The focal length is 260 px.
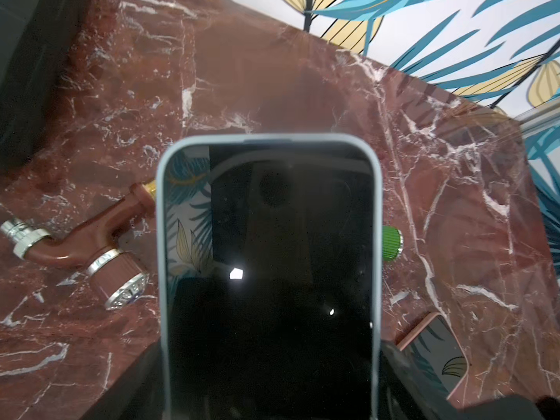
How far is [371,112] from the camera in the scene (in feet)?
1.30

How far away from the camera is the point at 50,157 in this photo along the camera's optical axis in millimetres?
223

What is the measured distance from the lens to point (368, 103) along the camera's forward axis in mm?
399

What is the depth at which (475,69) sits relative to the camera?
47.7cm

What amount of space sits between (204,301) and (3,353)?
21.1 centimetres

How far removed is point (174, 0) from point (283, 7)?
0.493ft

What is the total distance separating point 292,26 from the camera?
1.229 ft

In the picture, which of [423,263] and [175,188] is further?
[423,263]

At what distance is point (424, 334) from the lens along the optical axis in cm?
33.7

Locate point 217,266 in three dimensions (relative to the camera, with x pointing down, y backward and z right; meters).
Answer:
(0.019, -0.094, -0.023)

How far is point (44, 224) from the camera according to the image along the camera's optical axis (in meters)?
0.21

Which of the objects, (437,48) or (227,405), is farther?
(437,48)

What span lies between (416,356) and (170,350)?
32.7cm

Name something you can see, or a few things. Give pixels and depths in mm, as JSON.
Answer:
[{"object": "brown pipe fitting", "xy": [86, 246], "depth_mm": 200}, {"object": "green ribbed cap", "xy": [391, 244], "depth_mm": 305}]

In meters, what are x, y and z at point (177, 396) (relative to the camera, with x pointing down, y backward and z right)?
(0.062, -0.093, -0.037)

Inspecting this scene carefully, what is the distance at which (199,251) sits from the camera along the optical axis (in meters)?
0.09

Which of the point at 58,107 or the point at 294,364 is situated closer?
the point at 294,364

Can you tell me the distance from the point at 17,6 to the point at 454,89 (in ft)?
2.09
